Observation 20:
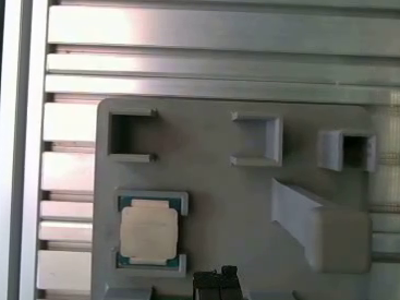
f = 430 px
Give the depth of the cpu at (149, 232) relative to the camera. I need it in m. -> 0.331 meters
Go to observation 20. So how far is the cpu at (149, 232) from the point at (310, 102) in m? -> 0.164 meters
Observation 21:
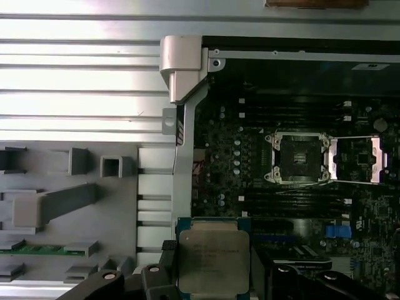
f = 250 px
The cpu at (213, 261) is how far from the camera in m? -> 0.148 meters
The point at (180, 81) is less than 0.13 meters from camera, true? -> No
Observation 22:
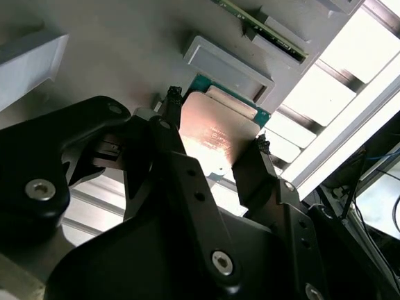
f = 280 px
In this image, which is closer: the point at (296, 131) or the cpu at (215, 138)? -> The cpu at (215, 138)
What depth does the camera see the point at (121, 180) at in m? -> 0.229 meters
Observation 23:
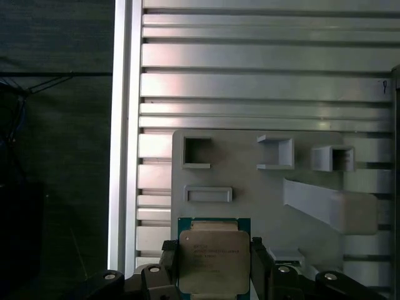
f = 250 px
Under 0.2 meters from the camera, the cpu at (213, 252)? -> Yes
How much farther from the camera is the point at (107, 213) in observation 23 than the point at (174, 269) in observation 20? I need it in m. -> 0.831 meters
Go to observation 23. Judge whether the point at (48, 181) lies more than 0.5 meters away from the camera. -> Yes
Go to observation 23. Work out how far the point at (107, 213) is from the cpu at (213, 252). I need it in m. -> 1.132 meters
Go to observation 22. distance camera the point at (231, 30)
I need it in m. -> 0.165 meters
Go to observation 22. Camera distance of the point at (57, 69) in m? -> 0.177 meters
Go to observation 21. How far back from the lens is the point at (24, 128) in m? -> 0.384 meters
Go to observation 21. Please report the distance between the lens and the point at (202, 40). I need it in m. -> 0.210 meters
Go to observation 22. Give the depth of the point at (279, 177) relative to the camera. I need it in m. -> 0.128 meters
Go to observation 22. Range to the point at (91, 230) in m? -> 0.273 meters
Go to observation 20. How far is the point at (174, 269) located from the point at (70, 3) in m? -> 0.229 meters
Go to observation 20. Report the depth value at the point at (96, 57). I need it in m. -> 0.348 meters
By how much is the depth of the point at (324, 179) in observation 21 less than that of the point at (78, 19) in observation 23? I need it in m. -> 0.865 meters
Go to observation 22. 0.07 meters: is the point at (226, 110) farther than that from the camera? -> Yes
